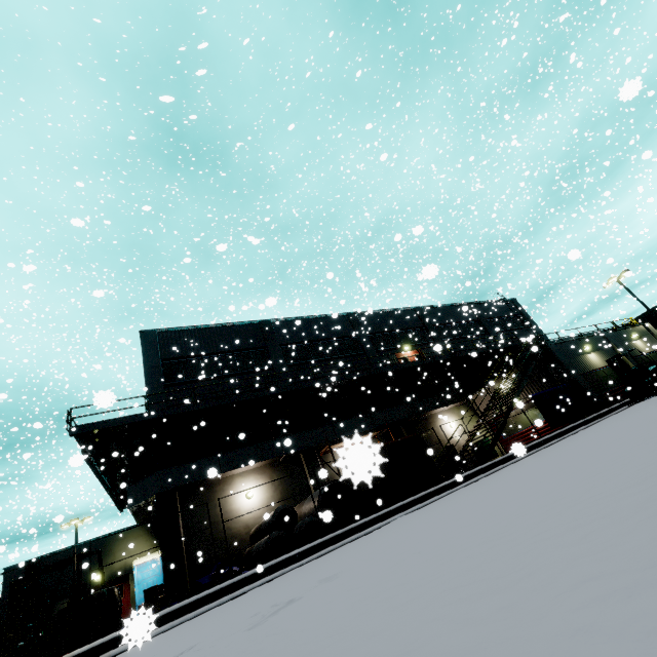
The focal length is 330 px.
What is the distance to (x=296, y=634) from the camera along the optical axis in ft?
6.46

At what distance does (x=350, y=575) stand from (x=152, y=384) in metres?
19.8

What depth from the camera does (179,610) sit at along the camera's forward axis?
6.33 m

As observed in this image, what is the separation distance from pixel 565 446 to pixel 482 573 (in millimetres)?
8603

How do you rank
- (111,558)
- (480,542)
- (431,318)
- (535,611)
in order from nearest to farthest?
(535,611)
(480,542)
(111,558)
(431,318)

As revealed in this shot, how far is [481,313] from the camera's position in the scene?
36.9 m

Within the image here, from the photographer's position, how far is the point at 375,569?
298 centimetres

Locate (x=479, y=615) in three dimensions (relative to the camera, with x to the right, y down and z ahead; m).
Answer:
(0.56, 1.05, 1.21)

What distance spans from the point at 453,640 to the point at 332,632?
899 mm

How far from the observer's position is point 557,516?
2.02 metres

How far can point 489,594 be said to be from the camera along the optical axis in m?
1.34

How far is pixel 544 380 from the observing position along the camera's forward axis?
20938 millimetres

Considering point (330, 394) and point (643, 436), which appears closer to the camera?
point (643, 436)

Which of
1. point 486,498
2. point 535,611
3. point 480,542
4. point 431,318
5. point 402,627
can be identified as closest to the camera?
point 535,611

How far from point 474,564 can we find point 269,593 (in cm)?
400

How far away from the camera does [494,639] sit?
0.99 metres

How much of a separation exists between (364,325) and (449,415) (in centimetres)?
1010

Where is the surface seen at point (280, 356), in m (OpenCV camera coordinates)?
(-3.50, 2.07, 24.08)

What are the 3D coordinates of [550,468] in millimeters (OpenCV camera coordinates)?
(3214, 2026, 4750)

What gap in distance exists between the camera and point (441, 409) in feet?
83.5

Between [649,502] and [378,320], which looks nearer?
[649,502]

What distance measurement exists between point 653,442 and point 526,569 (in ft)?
8.93

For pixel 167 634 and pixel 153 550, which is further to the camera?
pixel 153 550
